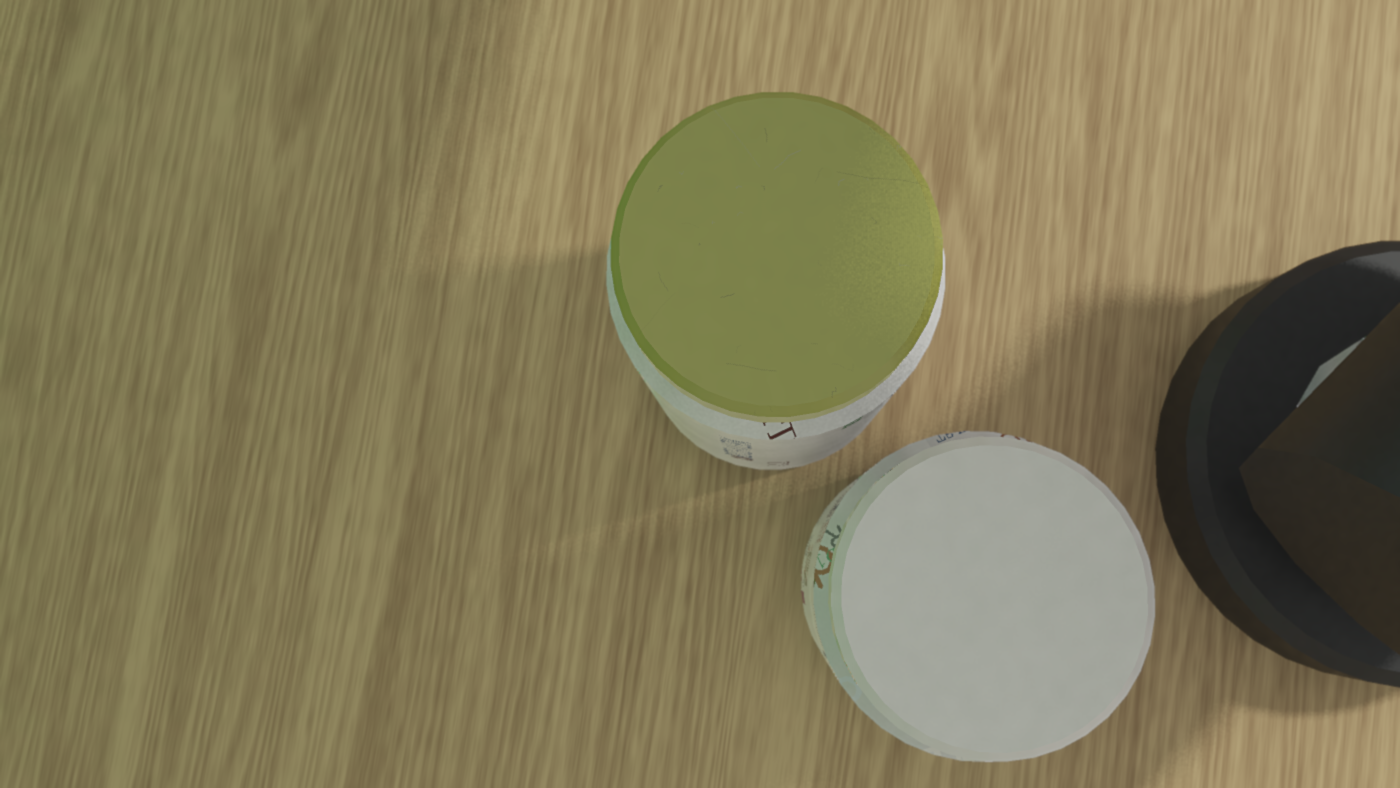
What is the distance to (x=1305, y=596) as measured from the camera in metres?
0.333

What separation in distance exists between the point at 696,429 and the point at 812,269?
61mm

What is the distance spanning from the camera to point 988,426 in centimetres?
37.7

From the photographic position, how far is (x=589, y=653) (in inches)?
14.74

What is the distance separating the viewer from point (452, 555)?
380 mm

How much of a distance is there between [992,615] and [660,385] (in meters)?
0.083

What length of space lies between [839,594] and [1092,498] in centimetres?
5.5

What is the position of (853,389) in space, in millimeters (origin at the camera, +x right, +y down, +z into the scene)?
(30, -1, 256)

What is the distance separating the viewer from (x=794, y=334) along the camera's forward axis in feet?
0.845

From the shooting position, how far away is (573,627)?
37.6 centimetres

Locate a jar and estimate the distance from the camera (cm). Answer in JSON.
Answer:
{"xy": [775, 275], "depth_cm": 25.9}

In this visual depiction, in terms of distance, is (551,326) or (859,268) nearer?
(859,268)

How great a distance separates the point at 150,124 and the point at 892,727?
289 mm

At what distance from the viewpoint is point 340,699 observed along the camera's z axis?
376 mm

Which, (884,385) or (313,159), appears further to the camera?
(313,159)

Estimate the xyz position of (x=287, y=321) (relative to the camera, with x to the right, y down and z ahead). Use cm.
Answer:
(-12.4, -2.2, 39.1)

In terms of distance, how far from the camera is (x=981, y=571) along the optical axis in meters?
0.264
